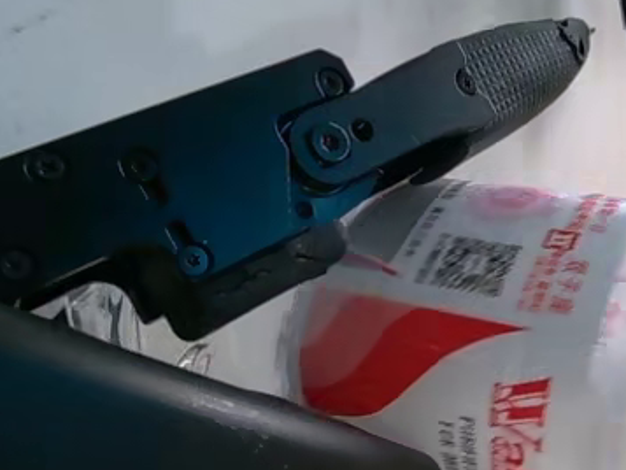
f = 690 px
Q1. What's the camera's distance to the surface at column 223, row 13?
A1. ~0.169 m

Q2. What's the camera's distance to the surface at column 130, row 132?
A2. ~0.074 m

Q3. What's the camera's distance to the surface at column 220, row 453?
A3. ~0.064 m

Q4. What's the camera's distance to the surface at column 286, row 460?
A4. ~0.068 m

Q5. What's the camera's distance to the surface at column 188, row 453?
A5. ~0.062 m

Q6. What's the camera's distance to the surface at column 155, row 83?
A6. ~0.156 m

